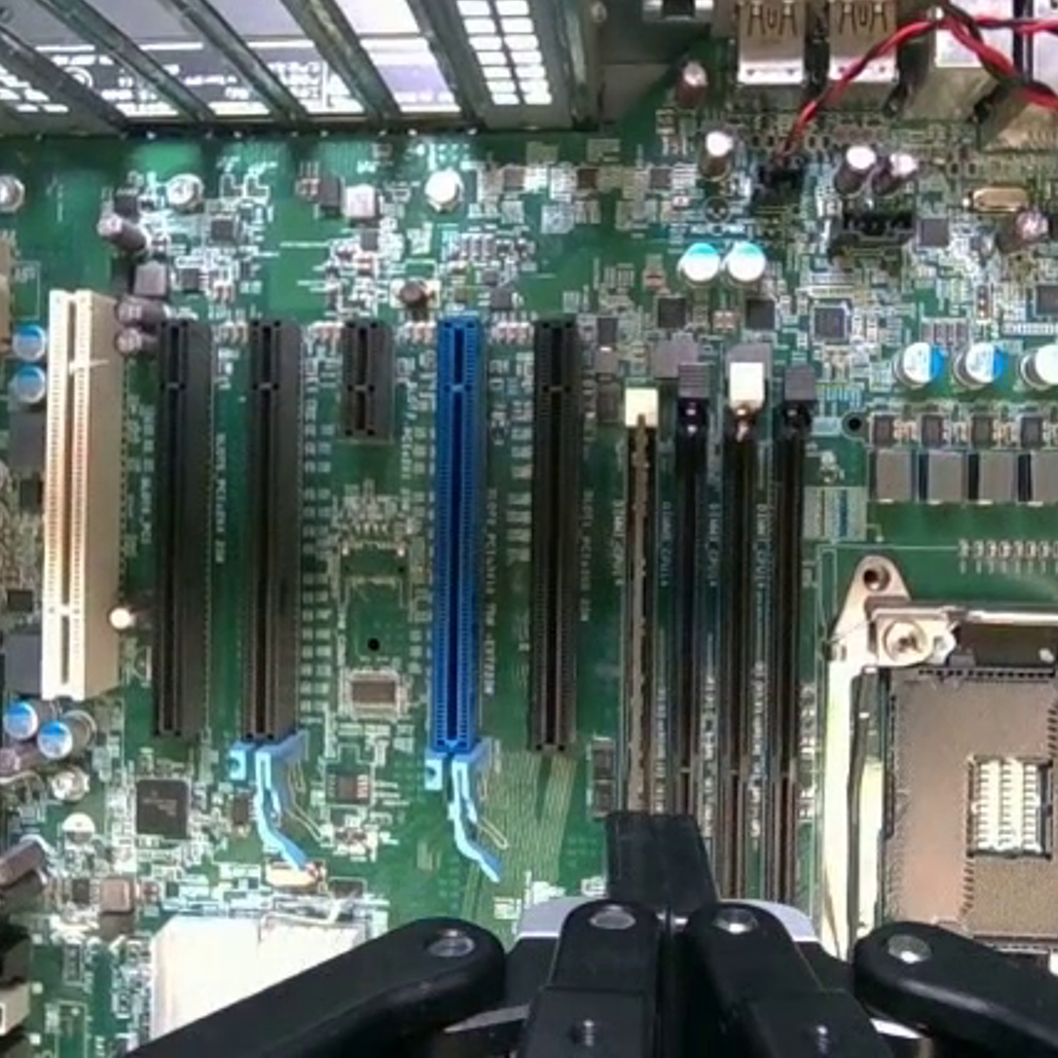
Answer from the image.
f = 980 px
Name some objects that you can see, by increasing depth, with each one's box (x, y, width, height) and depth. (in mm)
- black memory slot: [762, 400, 50, 504], 196 mm
- blue and silver capacitor: [951, 343, 55, 47], 198 mm
- blue and silver capacitor: [894, 343, 52, 47], 199 mm
- black memory slot: [668, 397, 42, 420], 199 mm
- blue expansion slot: [427, 315, 72, 567], 201 mm
- white expansion slot: [40, 291, 84, 409], 203 mm
- black memory slot: [529, 318, 55, 432], 203 mm
- black memory slot: [626, 425, 35, 387], 205 mm
- black memory slot: [713, 417, 47, 480], 205 mm
- black expansion slot: [241, 320, 62, 420], 206 mm
- blue and silver capacitor: [35, 710, 59, 52], 210 mm
- blue and silver capacitor: [2, 698, 58, 45], 210 mm
- black expansion slot: [151, 320, 63, 418], 210 mm
- blue and silver capacitor: [10, 365, 37, 42], 211 mm
- blue and silver capacitor: [10, 323, 40, 40], 211 mm

